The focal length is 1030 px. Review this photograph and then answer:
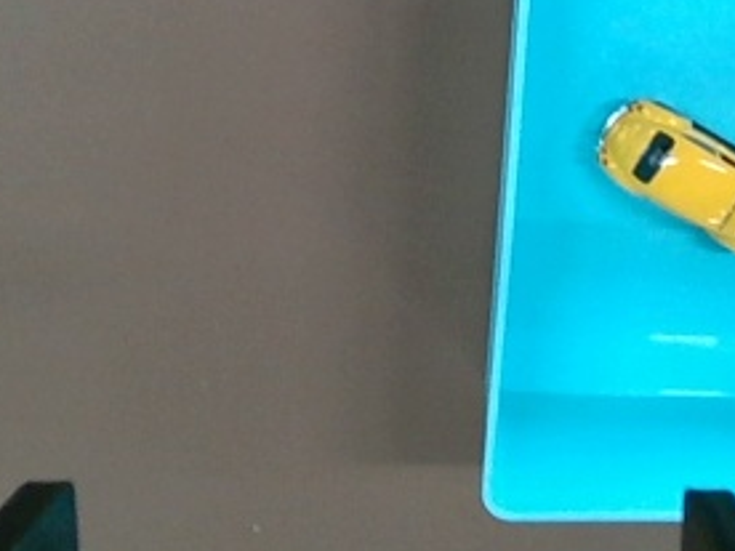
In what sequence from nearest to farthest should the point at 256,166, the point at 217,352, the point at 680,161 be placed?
the point at 680,161 < the point at 256,166 < the point at 217,352

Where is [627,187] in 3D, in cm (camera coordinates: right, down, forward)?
(12.9, -4.3, 50.1)

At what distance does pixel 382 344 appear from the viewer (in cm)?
56.7

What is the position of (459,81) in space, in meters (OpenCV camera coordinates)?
(0.046, -0.098, 0.509)

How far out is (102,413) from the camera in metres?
0.590

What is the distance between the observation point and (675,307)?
55.1cm

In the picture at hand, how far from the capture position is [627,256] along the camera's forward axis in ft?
1.779

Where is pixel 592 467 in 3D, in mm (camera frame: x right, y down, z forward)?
(110, 93, 512)

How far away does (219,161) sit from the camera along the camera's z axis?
530 millimetres

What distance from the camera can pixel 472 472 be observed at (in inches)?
23.53

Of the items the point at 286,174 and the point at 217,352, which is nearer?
the point at 286,174

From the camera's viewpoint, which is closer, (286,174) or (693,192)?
(693,192)

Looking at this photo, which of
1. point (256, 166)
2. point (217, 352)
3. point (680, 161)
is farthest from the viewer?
point (217, 352)

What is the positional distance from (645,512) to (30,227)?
0.335 metres

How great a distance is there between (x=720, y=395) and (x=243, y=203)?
11.06 inches

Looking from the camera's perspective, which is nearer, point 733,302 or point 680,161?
point 680,161

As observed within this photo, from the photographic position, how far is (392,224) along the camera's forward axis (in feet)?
1.774

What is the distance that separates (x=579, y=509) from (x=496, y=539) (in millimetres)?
145

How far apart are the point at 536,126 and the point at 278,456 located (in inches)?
9.23

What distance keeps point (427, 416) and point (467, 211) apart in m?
0.122

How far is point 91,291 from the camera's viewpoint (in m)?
0.561

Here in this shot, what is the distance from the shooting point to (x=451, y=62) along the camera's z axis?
50.5 cm

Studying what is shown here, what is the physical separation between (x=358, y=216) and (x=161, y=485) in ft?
0.639
